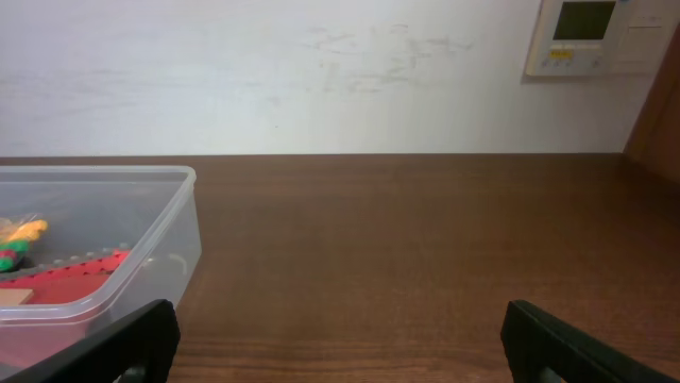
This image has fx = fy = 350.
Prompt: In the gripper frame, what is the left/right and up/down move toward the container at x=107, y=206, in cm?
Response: The sideways and vertical offset from the gripper's axis to the container at x=107, y=206 is 24.6 cm to the left and 9.6 cm down.

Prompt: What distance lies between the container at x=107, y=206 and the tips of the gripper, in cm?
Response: The container at x=107, y=206 sits 36.4 cm from the gripper's fingertips.

